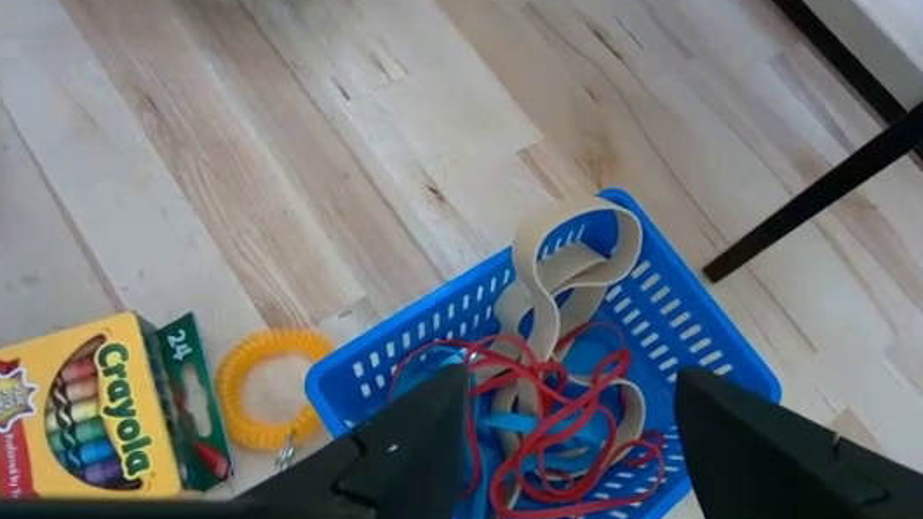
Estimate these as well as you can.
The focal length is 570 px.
As a diptych made by cutting this image in two, which panel omits the part of the blue bin at (685, 350), right or left?
left
Would turning the camera left reduce the error in centring the crayon box at (75, 408)?
yes
To move the crayon box at (75, 408) away from the middle of the image, do I slide it left or right?
left
